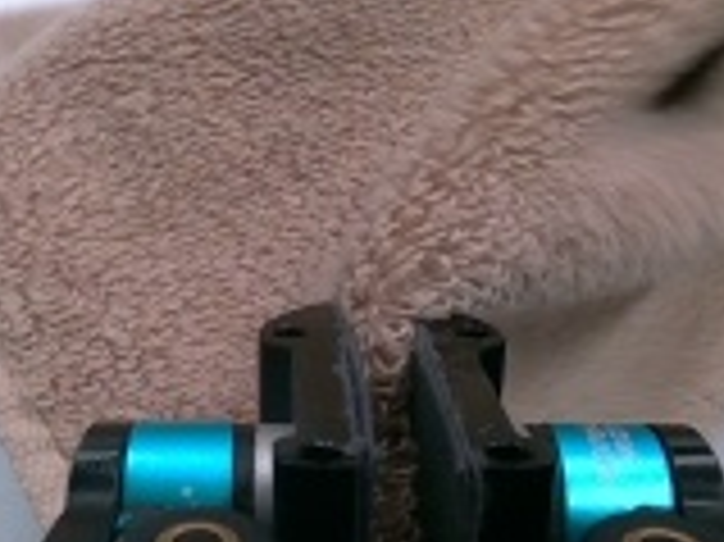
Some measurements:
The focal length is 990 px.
[request] Farther one, the spot at pixel [129, 498] or the towel at pixel [544, 93]? Tell me briefly.
[reply] My answer is the towel at pixel [544, 93].
[request] How far is the spot at pixel [544, 275] from where the picture was taken? Tell me briefly.
[reply] Close to 0.143 m.
[request] Estimate how far from the lens the spot at pixel [111, 535] is. Tell me briefly.
[reply] It's about 0.079 m away.
[request] For this image, is the spot at pixel [79, 207] less than 0.1 m away from the camera? Answer yes or no.
[reply] no
[request] Nearer to camera: the spot at pixel [111, 220], or the spot at pixel [293, 466]? Tell me briefly.
[reply] The spot at pixel [293, 466] is closest.
[request] Depth to the spot at pixel [129, 193], please. Tell me briefly.
[reply] That's 0.161 m.
[request] Tell me how far it is between the towel at pixel [544, 93] and the spot at pixel [544, 275]. Tell me briefly.
[reply] Approximately 0.030 m.
